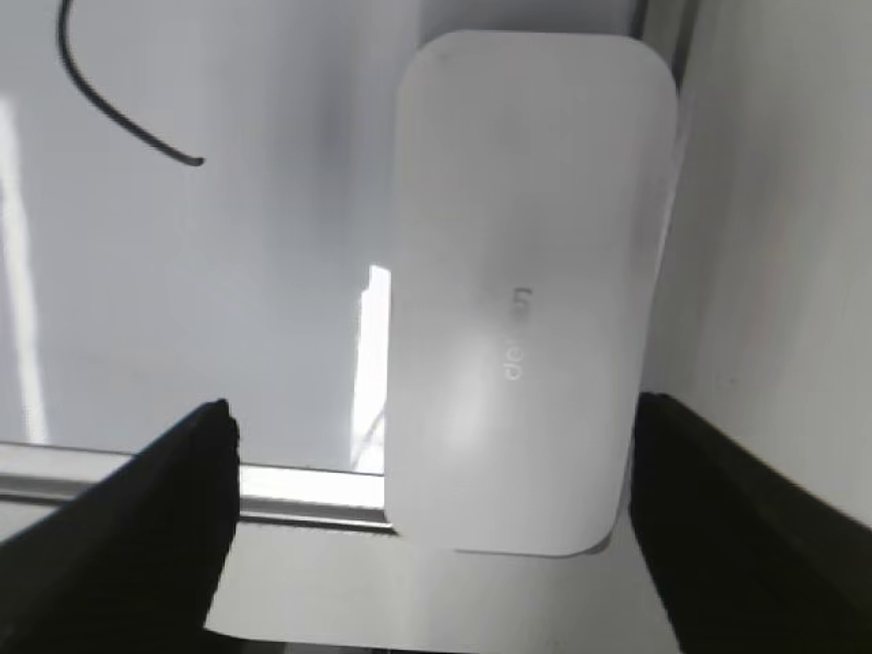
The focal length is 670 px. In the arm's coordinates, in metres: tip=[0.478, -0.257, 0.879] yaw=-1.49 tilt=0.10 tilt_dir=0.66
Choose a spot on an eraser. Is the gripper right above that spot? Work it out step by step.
Eraser: at (526, 288)
Where the gripper would land: (440, 335)
Gap right in the picture: about 0.021 m
Gap up in the picture: about 0.012 m
Picture right, in the arm's axes = (cos(yaw), sin(yaw)) = (cos(-1.49), sin(-1.49)) = (0.081, -0.997)
Picture up, in the arm's axes = (-sin(yaw), cos(yaw)) = (0.997, 0.081)
Move = gap right * picture right + gap up * picture up = 0.021 * (0.081, -0.997) + 0.012 * (0.997, 0.081) = (0.014, -0.020) m
Goal = tip + move = (0.478, -0.257) + (0.014, -0.020) = (0.492, -0.277) m
Length of the move = sqrt(0.014^2 + (-0.020)^2) = 0.024 m
Lined up (within 0.02 m)? 0.024 >= 0.02, so no
